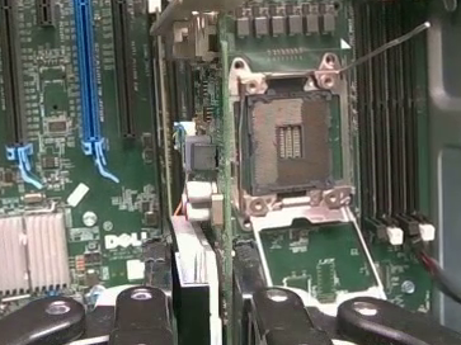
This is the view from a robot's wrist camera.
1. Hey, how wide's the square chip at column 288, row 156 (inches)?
2.0 in.
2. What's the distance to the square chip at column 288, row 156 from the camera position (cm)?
29.7 cm.
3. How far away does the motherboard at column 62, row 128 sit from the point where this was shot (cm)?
28.1 cm.
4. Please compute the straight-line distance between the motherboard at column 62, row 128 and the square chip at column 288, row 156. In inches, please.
5.2 in.
